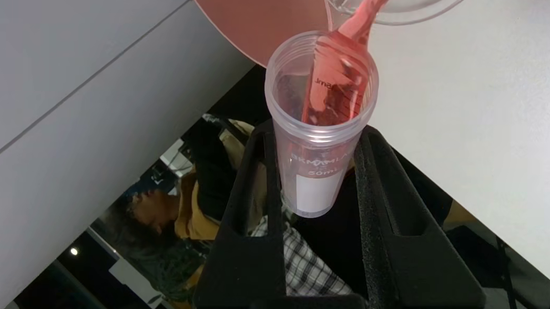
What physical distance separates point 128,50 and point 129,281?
3429mm

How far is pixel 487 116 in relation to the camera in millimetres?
258

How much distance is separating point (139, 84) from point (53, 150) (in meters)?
0.13

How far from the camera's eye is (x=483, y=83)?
0.24m

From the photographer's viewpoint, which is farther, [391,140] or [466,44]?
[391,140]

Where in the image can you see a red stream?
[370,3]

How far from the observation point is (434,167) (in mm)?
370

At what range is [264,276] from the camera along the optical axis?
72 mm

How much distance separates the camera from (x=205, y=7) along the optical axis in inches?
10.70

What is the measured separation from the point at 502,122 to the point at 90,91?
41.4 cm

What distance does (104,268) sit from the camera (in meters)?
3.33

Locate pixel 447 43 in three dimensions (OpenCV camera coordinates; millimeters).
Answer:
(123, -79, 234)

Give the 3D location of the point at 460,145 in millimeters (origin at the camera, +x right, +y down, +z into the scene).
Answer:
(174, -8, 309)

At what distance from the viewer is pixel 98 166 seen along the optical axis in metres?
0.53

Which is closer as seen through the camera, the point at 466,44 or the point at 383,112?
the point at 466,44

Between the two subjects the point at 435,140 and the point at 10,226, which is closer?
the point at 435,140

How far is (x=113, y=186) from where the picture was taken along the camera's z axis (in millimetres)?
638

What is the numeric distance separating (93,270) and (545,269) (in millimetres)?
3686
